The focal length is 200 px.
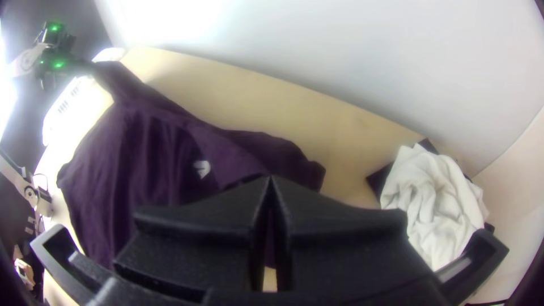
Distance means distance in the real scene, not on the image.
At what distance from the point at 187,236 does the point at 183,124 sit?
0.33 metres

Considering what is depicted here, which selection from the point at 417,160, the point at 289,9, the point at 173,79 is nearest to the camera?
the point at 417,160

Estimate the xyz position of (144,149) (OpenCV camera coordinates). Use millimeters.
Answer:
(-248, 39, 317)

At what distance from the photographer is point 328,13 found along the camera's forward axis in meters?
0.36

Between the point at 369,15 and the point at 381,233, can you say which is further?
the point at 369,15

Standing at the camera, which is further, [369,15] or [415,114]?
[415,114]

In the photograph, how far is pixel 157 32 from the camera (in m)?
0.69

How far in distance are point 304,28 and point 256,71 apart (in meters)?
0.23

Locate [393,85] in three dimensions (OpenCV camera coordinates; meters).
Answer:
(0.302, -0.112, 0.410)

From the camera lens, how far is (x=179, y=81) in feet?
1.52

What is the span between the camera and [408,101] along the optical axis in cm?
41.5

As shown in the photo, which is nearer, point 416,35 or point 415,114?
point 416,35

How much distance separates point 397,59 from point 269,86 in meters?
0.31

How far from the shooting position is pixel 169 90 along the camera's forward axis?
17.57 inches

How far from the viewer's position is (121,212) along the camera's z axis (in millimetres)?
248

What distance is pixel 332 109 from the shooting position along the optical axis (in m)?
0.40

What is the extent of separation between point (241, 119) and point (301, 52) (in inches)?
9.72

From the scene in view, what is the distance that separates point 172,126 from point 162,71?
0.902ft

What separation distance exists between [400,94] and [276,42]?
1.179ft

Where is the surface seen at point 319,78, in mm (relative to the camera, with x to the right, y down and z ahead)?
(129, -142, 514)

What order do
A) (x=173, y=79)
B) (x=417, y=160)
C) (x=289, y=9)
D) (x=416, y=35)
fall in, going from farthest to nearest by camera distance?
1. (x=173, y=79)
2. (x=289, y=9)
3. (x=416, y=35)
4. (x=417, y=160)

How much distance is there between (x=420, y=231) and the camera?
189 mm

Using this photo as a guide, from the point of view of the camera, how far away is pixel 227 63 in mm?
642
